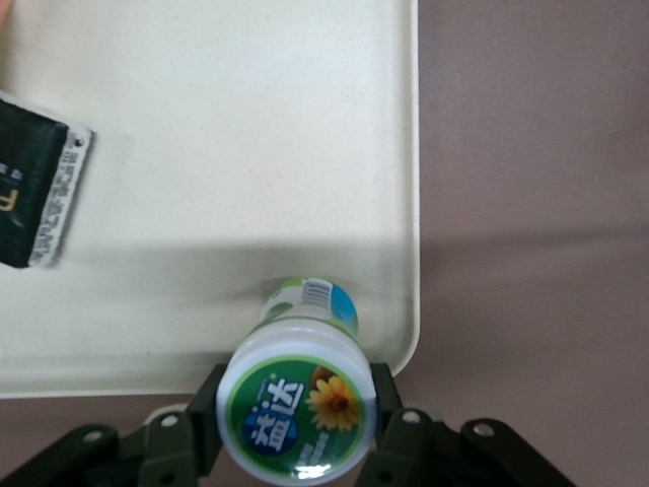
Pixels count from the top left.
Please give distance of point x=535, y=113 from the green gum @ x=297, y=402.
Around 180mm, point to point.
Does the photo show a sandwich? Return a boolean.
False
